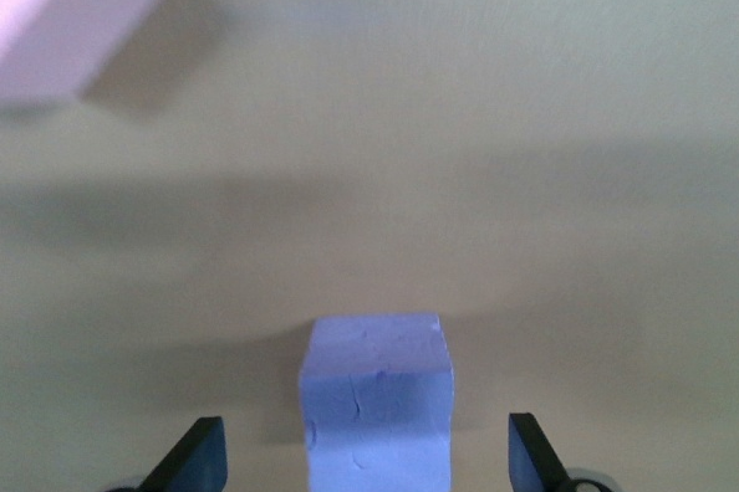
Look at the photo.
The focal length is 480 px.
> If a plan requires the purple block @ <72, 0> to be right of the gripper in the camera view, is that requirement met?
no
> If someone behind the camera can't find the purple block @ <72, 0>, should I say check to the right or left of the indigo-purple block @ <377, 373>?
left
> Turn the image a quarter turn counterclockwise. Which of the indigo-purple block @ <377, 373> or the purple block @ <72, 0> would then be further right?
the indigo-purple block
